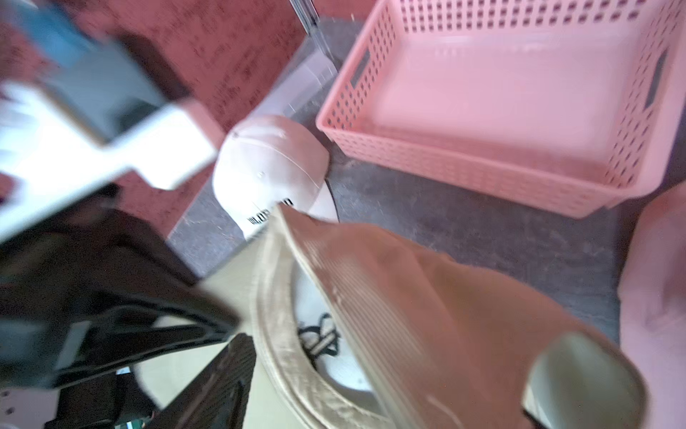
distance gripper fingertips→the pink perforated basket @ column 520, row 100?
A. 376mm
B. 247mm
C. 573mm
A
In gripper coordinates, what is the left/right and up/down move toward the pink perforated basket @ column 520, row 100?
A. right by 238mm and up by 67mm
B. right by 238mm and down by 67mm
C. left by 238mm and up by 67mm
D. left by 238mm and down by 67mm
A
